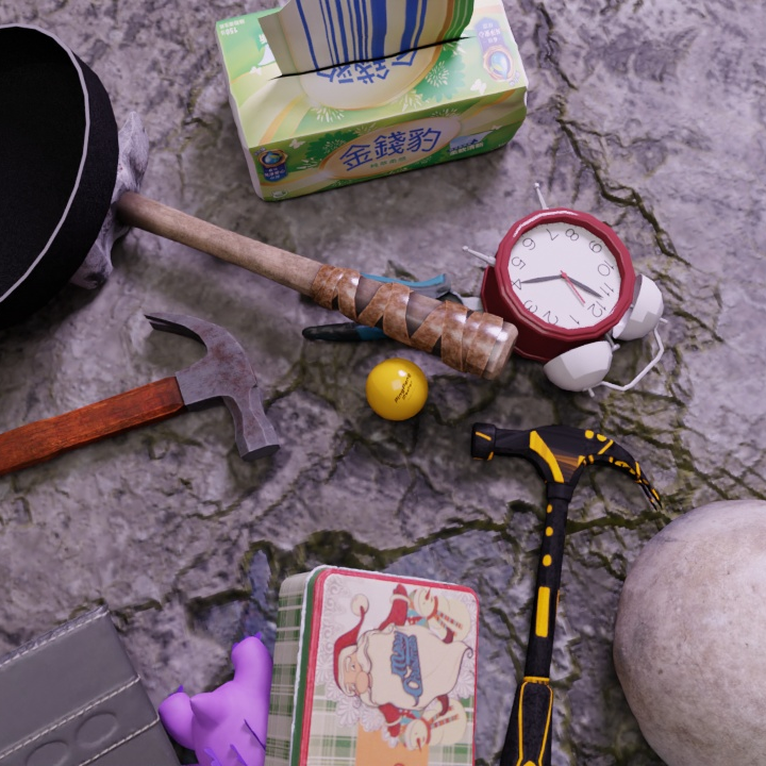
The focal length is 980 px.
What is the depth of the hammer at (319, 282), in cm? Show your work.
Edge pixels: (110, 206), (517, 339)
Actual size parallel to the image plane ≈ 27.7 cm
Size in pixels = √((517 - 110)² + (339 - 206)²) = 428 px
Depth = focal length · actual size / size in pixels = 980 · 27.7 / 428 = 63.4 cm
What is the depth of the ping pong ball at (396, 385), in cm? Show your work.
Edge pixels: (396, 357), (396, 421)
Actual size parallel to the image plane ≈ 4.1 cm
Size in pixels = 421 - 357 = 64 px
Depth = focal length · actual size / size in pixels = 980 · 4.1 / 64 = 62.8 cm
